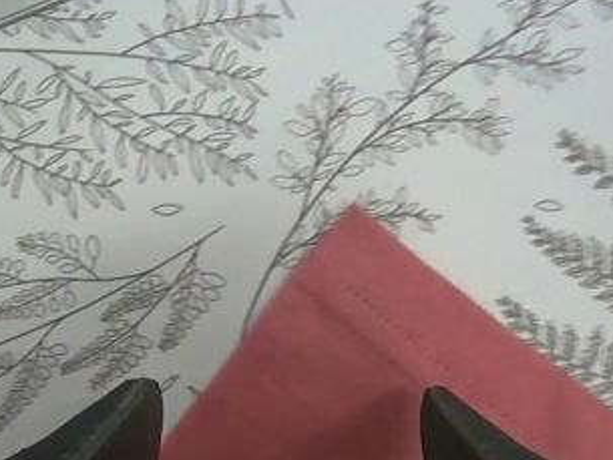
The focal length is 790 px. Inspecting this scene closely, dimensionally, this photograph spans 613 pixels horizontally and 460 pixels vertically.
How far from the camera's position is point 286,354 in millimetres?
160

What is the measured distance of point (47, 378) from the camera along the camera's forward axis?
0.520 ft

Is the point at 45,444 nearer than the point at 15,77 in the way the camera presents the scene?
Yes

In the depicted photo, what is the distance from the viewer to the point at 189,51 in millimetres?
170

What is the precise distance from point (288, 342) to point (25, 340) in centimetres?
5.4

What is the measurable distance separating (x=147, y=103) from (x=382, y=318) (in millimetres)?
66

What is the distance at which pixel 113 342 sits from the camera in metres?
0.160

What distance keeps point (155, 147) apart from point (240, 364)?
1.91 inches

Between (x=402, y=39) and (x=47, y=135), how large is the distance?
0.078 meters

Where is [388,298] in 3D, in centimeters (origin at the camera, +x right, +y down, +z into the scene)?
(1.7, 1.4, 16.2)

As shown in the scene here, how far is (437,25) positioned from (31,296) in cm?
10.3

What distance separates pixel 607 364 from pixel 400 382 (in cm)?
4.4

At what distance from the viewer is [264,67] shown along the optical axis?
170 mm

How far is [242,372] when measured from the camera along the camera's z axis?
16.0 cm

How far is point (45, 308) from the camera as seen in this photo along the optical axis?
161mm

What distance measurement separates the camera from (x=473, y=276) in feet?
0.541

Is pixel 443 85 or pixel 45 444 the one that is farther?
pixel 443 85

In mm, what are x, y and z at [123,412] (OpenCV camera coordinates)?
(-29, 29, 121)

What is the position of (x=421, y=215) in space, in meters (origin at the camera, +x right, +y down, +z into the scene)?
(0.024, -0.003, 0.166)

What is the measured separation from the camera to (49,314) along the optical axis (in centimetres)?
16.1
